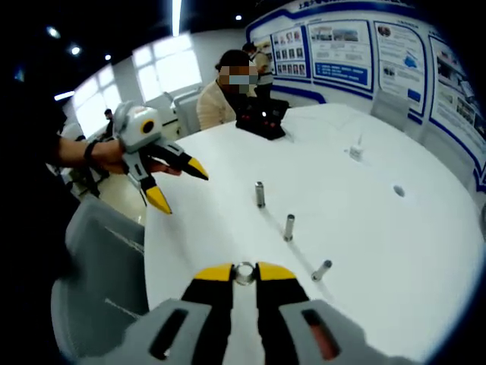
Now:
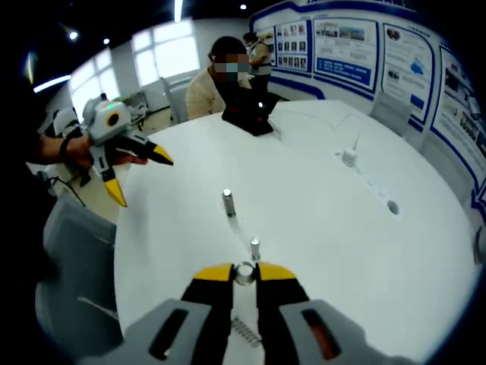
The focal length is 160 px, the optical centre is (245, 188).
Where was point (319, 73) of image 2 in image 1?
[318, 78]
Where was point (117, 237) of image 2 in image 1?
[147, 238]
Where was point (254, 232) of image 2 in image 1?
[283, 220]
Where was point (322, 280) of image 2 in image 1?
[348, 256]
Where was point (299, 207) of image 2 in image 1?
[319, 196]
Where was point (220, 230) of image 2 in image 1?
[252, 221]
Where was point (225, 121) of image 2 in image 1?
[240, 128]
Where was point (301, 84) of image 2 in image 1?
[302, 90]
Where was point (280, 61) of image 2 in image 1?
[279, 69]
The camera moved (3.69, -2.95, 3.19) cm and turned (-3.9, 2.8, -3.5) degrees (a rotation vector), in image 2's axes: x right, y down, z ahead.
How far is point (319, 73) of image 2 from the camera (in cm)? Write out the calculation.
Same point in image 1: (318, 78)
Lens distortion: too large to triangulate
Depth ≈ 185.6 cm
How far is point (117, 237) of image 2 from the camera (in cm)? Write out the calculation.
Same point in image 1: (147, 238)
Lens distortion: too large to triangulate
Depth ≈ 24.5 cm
